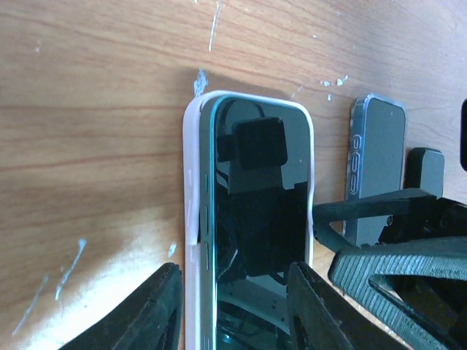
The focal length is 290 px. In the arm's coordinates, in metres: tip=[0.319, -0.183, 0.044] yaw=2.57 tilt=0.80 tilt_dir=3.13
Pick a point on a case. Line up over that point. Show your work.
Case: at (190, 212)
Where the gripper would land: (186, 257)
Gap right in the image ≈ 0.002 m
Gap up in the image ≈ 0.019 m
Image right, in the arm's axes = (cos(yaw), sin(yaw)) = (cos(2.57), sin(2.57)) = (-0.841, 0.541)
Image up, in the arm's axes = (-sin(yaw), cos(yaw)) = (-0.541, -0.841)
Move = gap right * image right + gap up * image up = 0.002 * (-0.841, 0.541) + 0.019 * (-0.541, -0.841) = (-0.012, -0.015) m
Goal = tip + move = (0.319, -0.183) + (-0.012, -0.015) = (0.307, -0.198) m
Length of the move = sqrt((-0.012)^2 + (-0.015)^2) = 0.019 m
Lined up before moving (within 0.02 m)? 0.019 < 0.02, so yes
